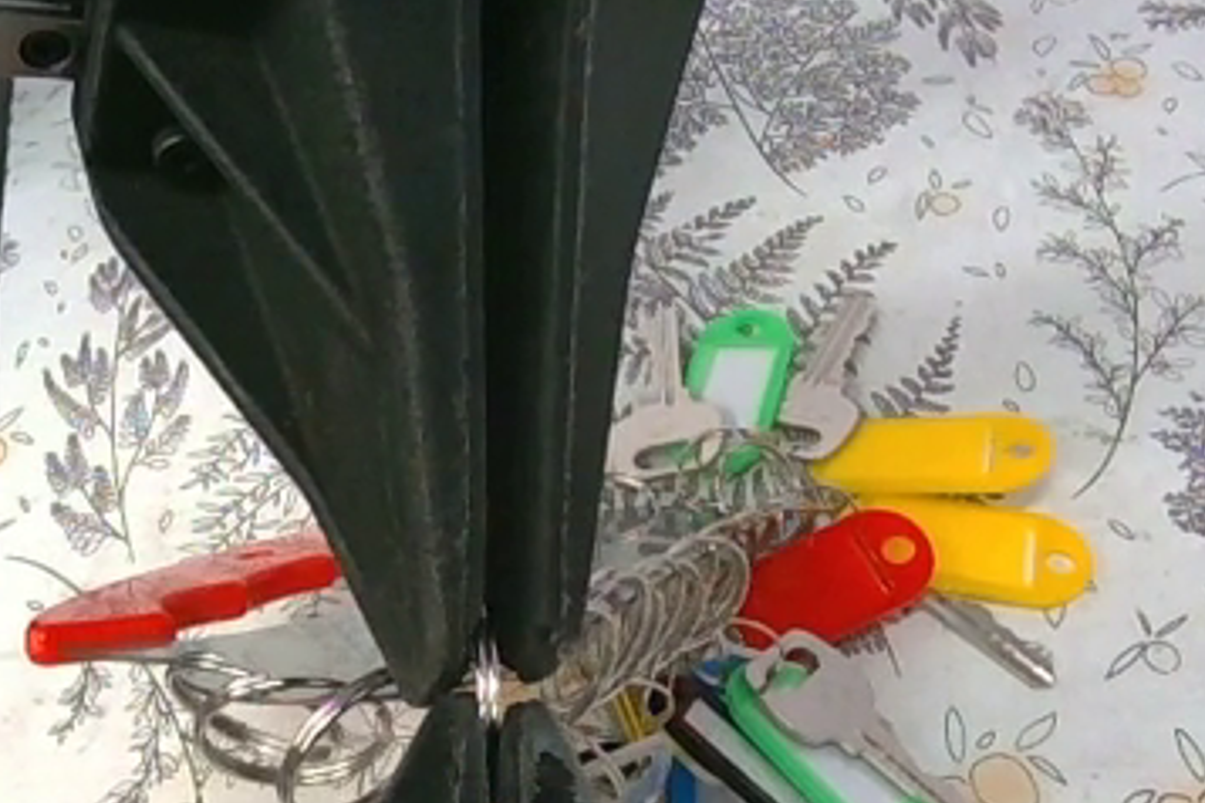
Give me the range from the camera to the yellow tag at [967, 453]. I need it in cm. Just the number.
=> 26.4
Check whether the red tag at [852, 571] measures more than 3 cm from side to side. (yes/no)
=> No
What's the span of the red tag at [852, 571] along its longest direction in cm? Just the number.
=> 3.6
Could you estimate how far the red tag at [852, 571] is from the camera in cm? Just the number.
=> 23.7
